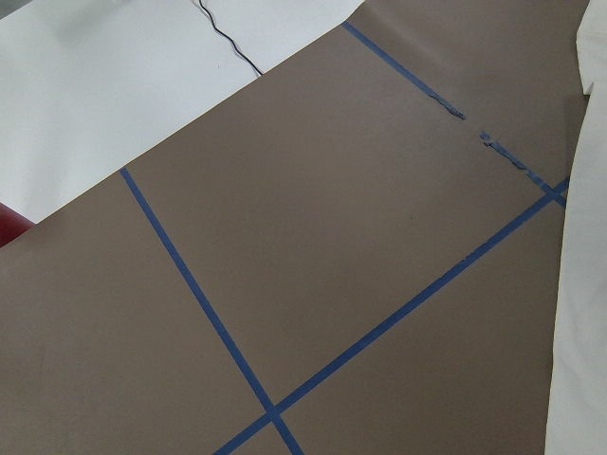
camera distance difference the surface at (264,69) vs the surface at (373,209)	26.9 centimetres.
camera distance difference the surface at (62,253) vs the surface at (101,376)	8.0 centimetres.
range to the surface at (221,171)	60.3 centimetres.
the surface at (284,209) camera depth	56.2 centimetres.
